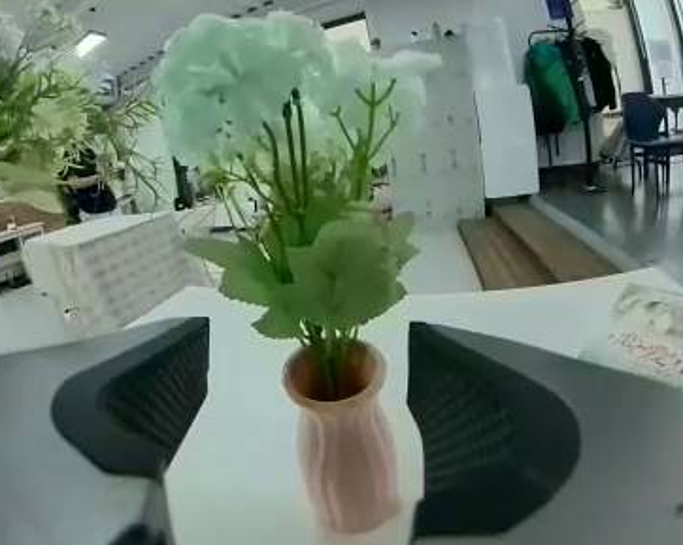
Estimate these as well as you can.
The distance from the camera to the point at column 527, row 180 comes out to 7.9 feet.
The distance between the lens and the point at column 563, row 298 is 1.1 feet.
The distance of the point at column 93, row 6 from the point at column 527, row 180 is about 15.2 feet.
